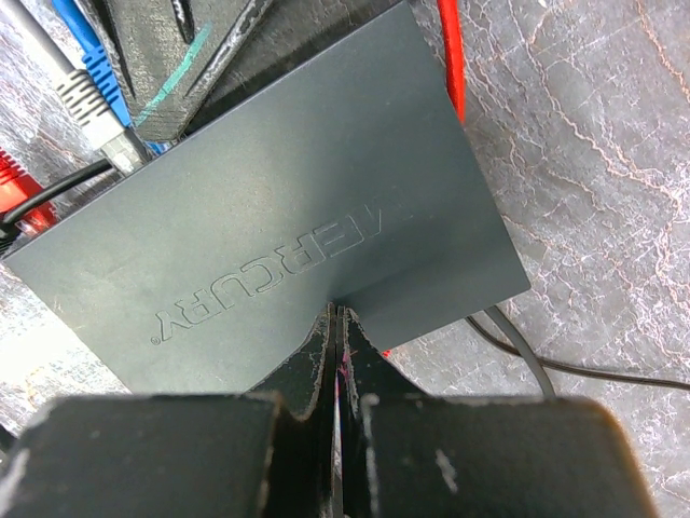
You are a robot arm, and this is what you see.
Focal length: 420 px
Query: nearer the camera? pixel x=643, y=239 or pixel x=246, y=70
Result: pixel x=246, y=70
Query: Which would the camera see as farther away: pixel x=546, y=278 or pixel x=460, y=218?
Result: pixel x=546, y=278
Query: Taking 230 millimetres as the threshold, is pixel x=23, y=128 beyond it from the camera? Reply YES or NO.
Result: NO
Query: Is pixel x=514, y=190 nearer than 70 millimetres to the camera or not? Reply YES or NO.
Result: NO
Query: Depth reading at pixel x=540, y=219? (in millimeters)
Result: 172 millimetres
